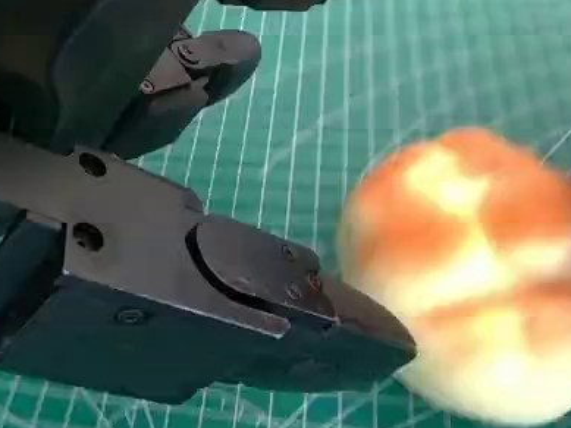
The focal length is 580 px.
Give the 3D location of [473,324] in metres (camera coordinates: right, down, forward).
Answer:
(0.043, 0.025, 0.141)

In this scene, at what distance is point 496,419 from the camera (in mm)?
149

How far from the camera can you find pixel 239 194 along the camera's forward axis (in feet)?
0.683

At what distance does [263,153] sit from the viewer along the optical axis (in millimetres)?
219

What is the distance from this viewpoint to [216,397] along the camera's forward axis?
0.551 ft

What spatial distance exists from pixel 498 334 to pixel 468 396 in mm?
17

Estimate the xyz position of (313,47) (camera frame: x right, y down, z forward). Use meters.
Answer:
(0.012, -0.073, 0.252)

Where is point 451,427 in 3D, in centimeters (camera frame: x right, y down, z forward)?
(4.4, 5.8, 16.5)

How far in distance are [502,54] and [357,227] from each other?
132 mm

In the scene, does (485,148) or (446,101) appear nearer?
(485,148)

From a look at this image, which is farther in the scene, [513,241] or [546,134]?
[546,134]

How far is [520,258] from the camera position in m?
0.143

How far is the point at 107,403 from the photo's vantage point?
0.166 meters

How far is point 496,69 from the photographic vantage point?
0.801ft

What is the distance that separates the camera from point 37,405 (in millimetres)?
165

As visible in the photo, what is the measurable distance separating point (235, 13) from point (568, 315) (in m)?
0.191

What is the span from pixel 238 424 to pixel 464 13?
0.664 feet

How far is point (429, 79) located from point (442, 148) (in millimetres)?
91

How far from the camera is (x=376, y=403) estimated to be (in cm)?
16.8

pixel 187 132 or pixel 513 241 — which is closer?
pixel 513 241
